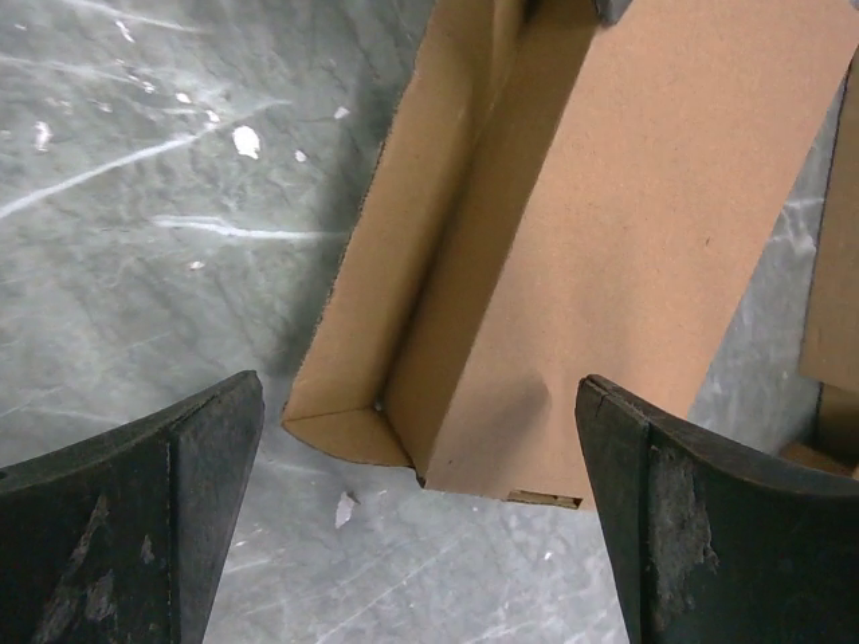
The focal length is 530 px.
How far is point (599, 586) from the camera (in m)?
0.35
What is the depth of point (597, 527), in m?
0.32
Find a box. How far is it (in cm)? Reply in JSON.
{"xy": [583, 181], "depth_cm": 14.3}
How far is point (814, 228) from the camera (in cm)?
32.1
